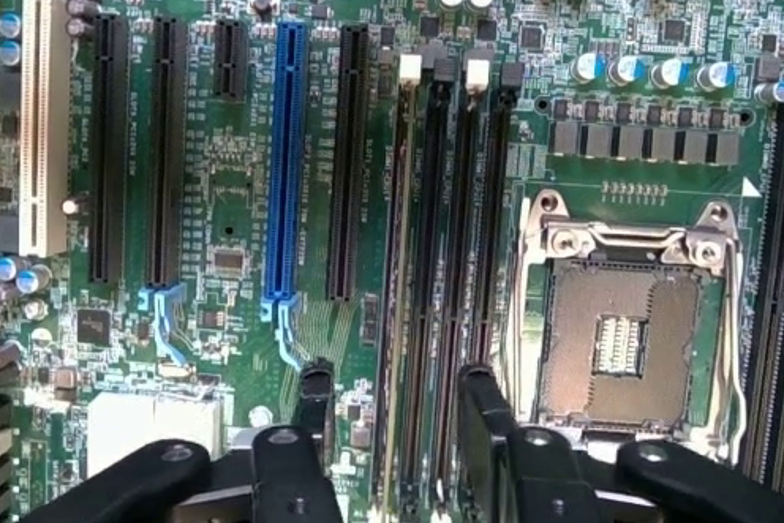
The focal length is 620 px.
Along the camera's viewing axis, the empty CPU socket at (626, 327) is 209 millimeters out.
A gripper closing on the empty CPU socket at (626, 327) needs an opening of about 47 millimeters.
Between the empty CPU socket at (626, 327) and the ram at (397, 299), the distance is 78 millimeters.
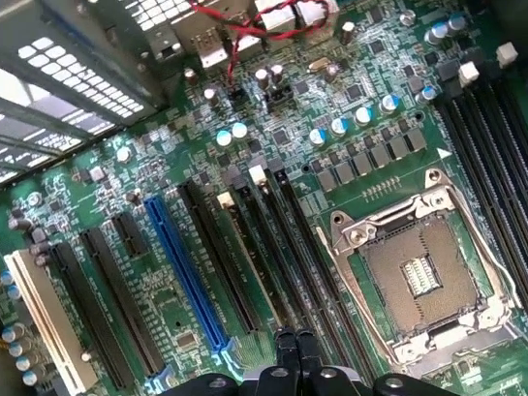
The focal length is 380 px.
Along the camera's viewing axis, the open CPU socket at (416, 274) is 208 millimeters out.
A gripper closing on the open CPU socket at (416, 274) needs an opening of about 76 millimeters.
